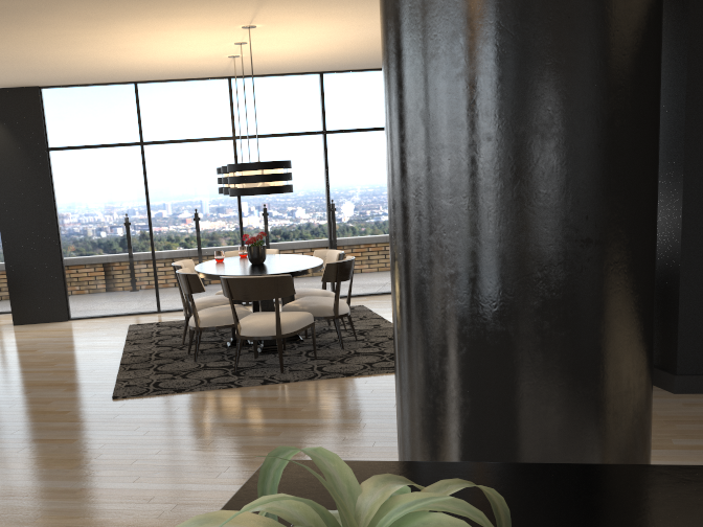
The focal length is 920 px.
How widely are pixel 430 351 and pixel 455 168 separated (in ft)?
1.59

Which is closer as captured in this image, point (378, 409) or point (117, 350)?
point (378, 409)

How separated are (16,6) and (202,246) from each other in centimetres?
543

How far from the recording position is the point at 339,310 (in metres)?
8.28

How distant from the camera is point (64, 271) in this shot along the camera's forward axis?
36.5 feet

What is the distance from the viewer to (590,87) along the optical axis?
2.48 m

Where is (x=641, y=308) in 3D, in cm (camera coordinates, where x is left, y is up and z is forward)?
(-83, -13, 269)

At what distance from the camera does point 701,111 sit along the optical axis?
235 inches

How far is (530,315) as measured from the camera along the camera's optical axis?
2467 millimetres

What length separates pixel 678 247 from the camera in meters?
6.08

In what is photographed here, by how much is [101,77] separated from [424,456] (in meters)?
8.90

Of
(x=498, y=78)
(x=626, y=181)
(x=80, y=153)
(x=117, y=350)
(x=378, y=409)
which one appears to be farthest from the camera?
(x=80, y=153)

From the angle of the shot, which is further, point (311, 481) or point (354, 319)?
point (354, 319)

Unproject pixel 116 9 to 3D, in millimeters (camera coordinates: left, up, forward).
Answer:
(1622, 1727, 6608)

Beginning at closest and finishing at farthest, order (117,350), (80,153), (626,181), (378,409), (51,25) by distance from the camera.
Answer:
(626,181), (378,409), (51,25), (117,350), (80,153)

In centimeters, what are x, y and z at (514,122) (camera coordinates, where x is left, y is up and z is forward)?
(-41, 35, 241)

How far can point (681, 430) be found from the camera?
17.4 feet

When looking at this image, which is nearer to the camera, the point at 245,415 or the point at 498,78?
the point at 498,78

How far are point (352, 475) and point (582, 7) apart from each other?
187 cm

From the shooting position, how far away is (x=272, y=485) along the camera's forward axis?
95cm

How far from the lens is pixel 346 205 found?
462 inches

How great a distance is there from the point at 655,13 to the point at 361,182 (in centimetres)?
912

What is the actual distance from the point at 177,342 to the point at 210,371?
161cm
